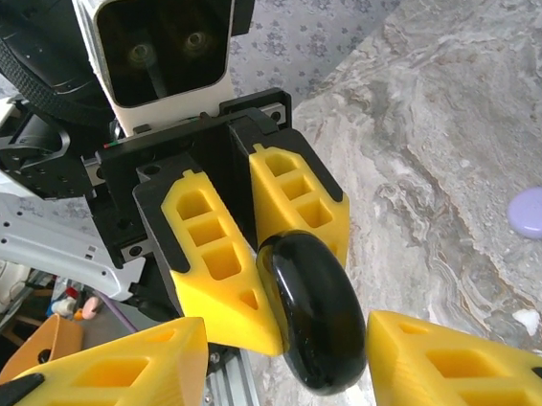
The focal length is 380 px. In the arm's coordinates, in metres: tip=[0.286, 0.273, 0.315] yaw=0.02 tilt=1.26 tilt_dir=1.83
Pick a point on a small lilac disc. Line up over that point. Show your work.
Small lilac disc: at (538, 214)
Where the gripper would land: (300, 338)
Gap right in the picture ≈ 0.079 m
Gap up in the picture ≈ 0.166 m
Picture right, in the arm's axes = (cos(yaw), sin(yaw)) = (cos(0.02), sin(0.02)) = (1.000, 0.020)
Picture up, in the arm's axes = (-sin(yaw), cos(yaw)) = (-0.020, 1.000)
Move = gap right * picture right + gap up * picture up = 0.079 * (1.000, 0.020) + 0.166 * (-0.020, 1.000) = (0.076, 0.168) m
Goal = tip + move = (0.286, 0.273) + (0.076, 0.168) = (0.362, 0.441) m
Length of the move = sqrt(0.076^2 + 0.168^2) = 0.184 m
Lined up before moving (within 0.02 m)? 0.184 >= 0.02, so no
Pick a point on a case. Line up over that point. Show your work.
Case: at (315, 318)
Where the gripper would land: (300, 338)
Gap right in the picture ≈ 0.006 m
Gap up in the picture ≈ 0.003 m
Picture right, in the arm's axes = (cos(yaw), sin(yaw)) = (cos(0.02), sin(0.02)) = (1.000, 0.020)
Picture up, in the arm's axes = (-sin(yaw), cos(yaw)) = (-0.020, 1.000)
Move = gap right * picture right + gap up * picture up = 0.006 * (1.000, 0.020) + 0.003 * (-0.020, 1.000) = (0.006, 0.003) m
Goal = tip + move = (0.286, 0.273) + (0.006, 0.003) = (0.292, 0.276) m
Length of the move = sqrt(0.006^2 + 0.003^2) = 0.007 m
Lined up before moving (within 0.02 m)? 0.007 < 0.02, so yes
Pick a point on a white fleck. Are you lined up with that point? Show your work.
White fleck: at (525, 320)
Where the gripper would land: (300, 338)
Gap right in the picture ≈ 0.031 m
Gap up in the picture ≈ 0.090 m
Picture right, in the arm's axes = (cos(yaw), sin(yaw)) = (cos(0.02), sin(0.02)) = (1.000, 0.020)
Picture up, in the arm's axes = (-sin(yaw), cos(yaw)) = (-0.020, 1.000)
Move = gap right * picture right + gap up * picture up = 0.031 * (1.000, 0.020) + 0.090 * (-0.020, 1.000) = (0.029, 0.091) m
Goal = tip + move = (0.286, 0.273) + (0.029, 0.091) = (0.315, 0.364) m
Length of the move = sqrt(0.029^2 + 0.091^2) = 0.096 m
Lined up (within 0.02 m)? 0.096 >= 0.02, so no
